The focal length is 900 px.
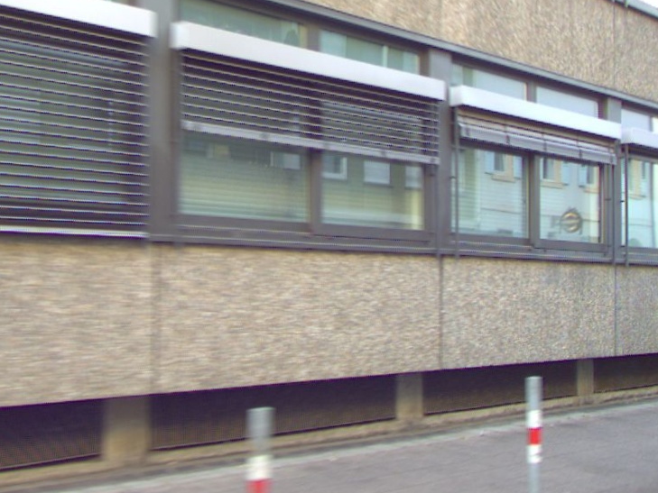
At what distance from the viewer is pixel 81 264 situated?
5941 mm

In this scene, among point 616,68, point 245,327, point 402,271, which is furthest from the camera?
point 616,68

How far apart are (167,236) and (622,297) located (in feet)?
22.6

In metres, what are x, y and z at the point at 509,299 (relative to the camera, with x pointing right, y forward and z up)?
(1.82, 9.79, -0.54)

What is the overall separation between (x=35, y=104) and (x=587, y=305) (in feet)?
23.6

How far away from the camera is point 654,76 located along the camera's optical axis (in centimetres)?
1231

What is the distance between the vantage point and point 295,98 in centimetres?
741

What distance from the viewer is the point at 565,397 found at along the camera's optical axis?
11237 mm

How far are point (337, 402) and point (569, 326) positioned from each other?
11.2 ft

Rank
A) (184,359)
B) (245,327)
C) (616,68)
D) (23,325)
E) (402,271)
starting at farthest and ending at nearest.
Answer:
(616,68), (402,271), (245,327), (184,359), (23,325)

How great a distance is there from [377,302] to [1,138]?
12.8ft

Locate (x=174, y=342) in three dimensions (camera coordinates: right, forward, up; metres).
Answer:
(-1.14, 6.55, -0.69)

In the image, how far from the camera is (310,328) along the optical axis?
7.60 meters

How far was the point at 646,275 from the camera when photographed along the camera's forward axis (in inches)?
470

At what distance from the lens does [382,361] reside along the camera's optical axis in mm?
8240

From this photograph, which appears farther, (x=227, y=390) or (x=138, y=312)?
(x=227, y=390)

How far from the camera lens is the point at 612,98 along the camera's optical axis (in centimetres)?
1146

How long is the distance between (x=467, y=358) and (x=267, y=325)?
2712 mm

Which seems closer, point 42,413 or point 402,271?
point 42,413

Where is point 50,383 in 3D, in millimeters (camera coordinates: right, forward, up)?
(-1854, 5769, -881)

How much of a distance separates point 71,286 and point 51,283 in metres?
0.14

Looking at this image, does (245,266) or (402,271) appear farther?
(402,271)

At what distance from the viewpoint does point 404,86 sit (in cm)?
854
